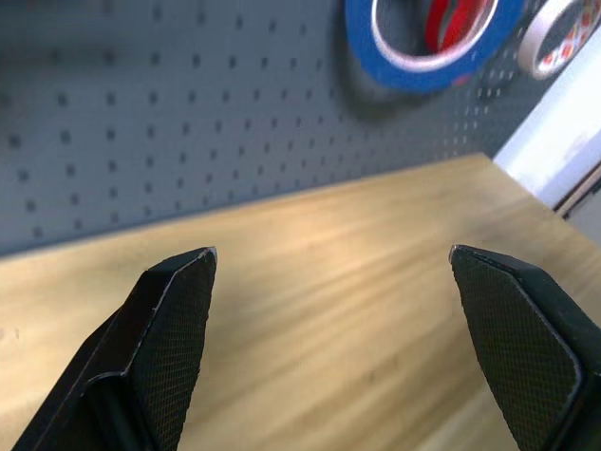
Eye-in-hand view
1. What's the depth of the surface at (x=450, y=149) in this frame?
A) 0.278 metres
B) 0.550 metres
B) 0.550 metres
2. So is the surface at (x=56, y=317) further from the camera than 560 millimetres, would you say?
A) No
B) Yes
A) No
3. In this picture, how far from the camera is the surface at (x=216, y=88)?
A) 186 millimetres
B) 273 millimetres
B) 273 millimetres
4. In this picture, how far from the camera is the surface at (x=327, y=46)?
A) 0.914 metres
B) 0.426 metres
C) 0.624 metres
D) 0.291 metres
D) 0.291 metres
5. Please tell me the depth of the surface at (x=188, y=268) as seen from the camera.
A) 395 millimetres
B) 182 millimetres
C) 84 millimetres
C) 84 millimetres
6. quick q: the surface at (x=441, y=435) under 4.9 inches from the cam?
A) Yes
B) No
B) No
